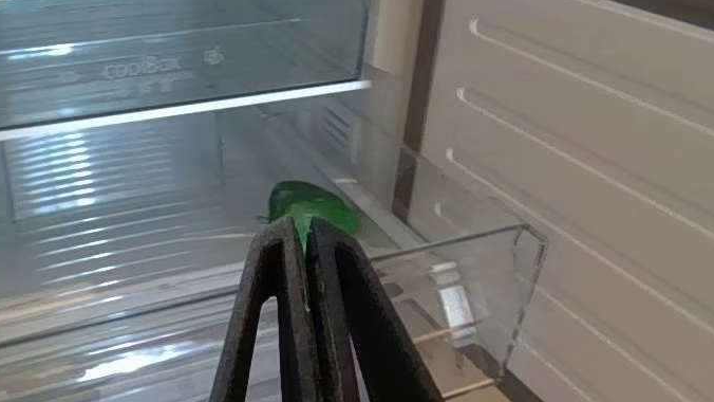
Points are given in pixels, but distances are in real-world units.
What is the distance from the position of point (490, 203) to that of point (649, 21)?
17.8cm

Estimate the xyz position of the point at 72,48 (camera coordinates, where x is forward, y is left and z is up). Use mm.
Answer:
(524, 224, 121)

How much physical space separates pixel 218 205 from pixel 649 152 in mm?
435

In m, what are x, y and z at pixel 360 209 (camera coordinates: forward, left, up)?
(0.674, -0.002, -0.010)

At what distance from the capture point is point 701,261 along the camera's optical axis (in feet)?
1.390

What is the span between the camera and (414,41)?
65.6 cm

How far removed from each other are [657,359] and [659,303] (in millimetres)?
37

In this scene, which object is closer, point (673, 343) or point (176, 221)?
point (673, 343)

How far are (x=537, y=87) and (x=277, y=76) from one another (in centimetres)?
23.6

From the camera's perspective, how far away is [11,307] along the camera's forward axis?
57.7 cm

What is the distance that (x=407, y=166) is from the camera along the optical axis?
2.145 feet

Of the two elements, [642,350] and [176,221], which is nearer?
[642,350]

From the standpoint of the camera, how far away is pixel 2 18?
48.3cm

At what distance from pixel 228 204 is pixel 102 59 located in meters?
0.239

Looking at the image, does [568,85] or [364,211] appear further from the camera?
[364,211]

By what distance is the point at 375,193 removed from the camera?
2.302 feet

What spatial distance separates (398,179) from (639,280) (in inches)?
10.25

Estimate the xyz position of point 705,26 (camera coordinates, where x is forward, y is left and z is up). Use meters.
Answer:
(0.406, -0.182, 0.091)

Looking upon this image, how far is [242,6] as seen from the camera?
0.585 meters

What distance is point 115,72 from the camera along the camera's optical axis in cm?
55.4

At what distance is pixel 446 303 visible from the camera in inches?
19.75
